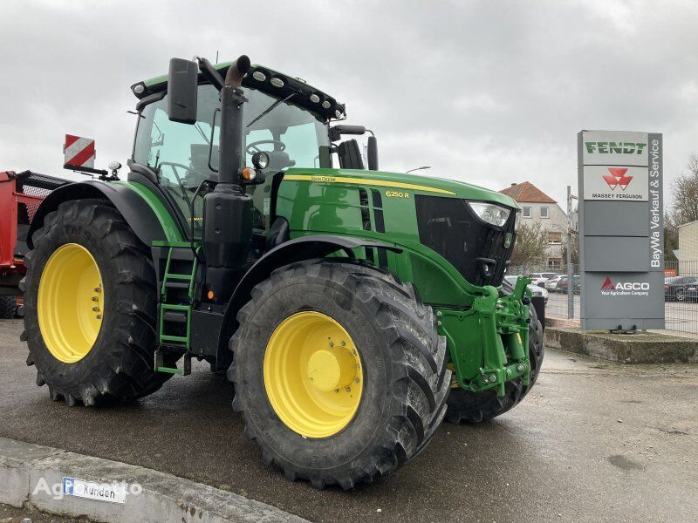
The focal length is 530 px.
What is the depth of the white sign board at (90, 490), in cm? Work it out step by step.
Endpoints: (62, 486), (127, 493)
True size ≈ 32.0 cm
Size in pixels = √((127 - 62)² + (493 - 486)²) = 65 px
Distance = focal length · true size / size in pixels = 530 · 32.0 / 65 = 260.9 cm
